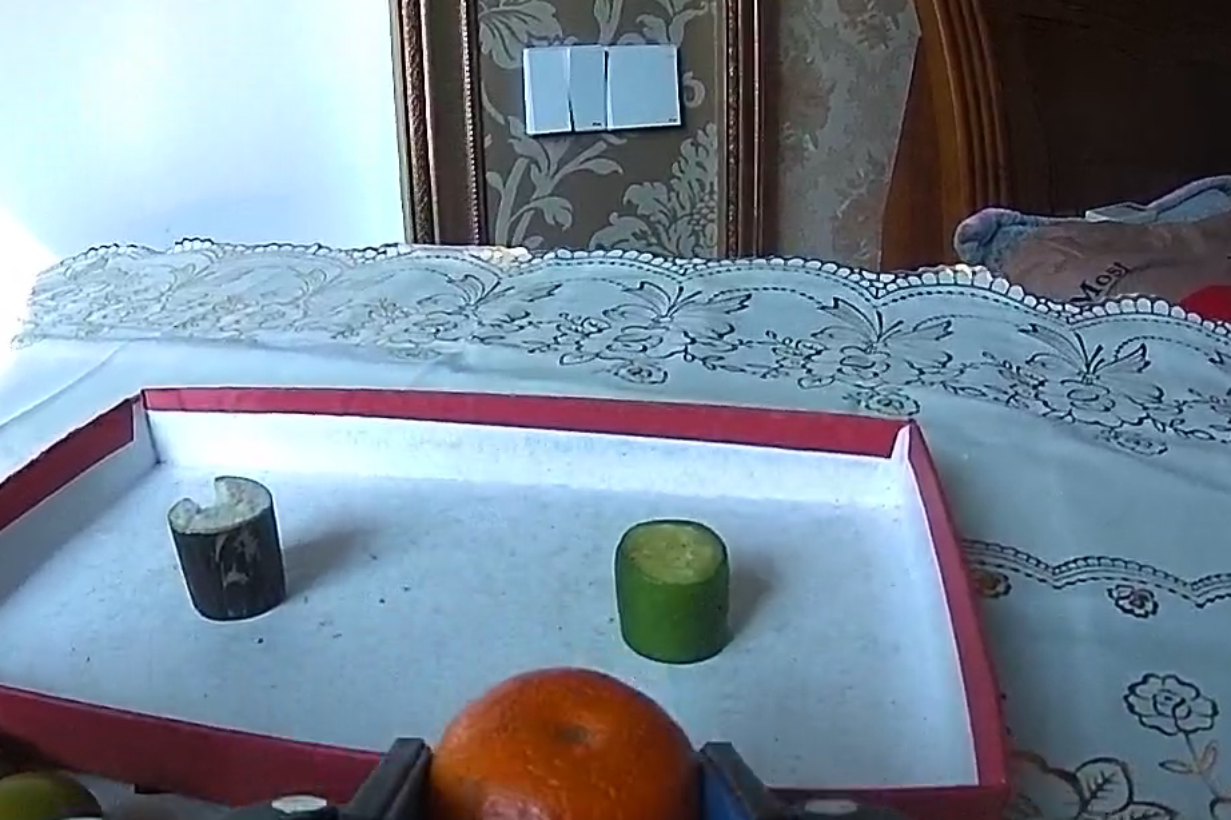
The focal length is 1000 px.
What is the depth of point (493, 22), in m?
0.874
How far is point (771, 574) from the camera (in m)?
0.313
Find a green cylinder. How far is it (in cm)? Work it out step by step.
Pixel: (674, 593)
Edges: (672, 520), (672, 664)
Apparent span = 664 - 520 = 144 px
Actual span ≈ 4.1 cm
Distance from the camera = focal length · actual span / apparent span = 1000 · 4.1 / 144 = 28.5 cm
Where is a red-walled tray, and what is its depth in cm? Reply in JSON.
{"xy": [282, 764], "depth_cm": 20.8}
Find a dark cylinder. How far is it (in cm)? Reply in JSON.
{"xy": [227, 562], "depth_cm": 29.3}
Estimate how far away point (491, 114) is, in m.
0.916
